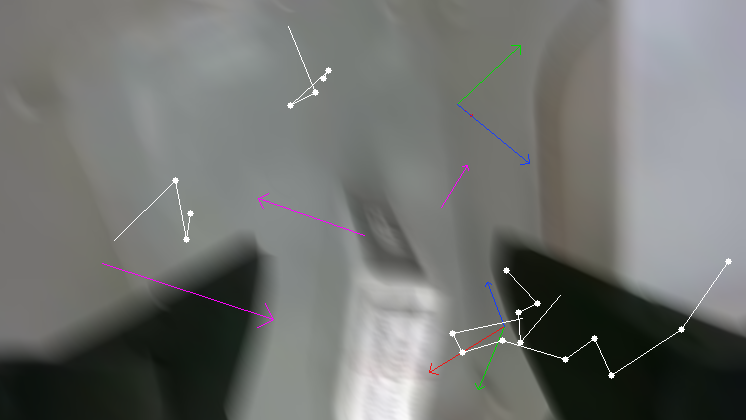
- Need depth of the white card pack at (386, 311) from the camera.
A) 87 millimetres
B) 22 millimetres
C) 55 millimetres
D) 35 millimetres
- A
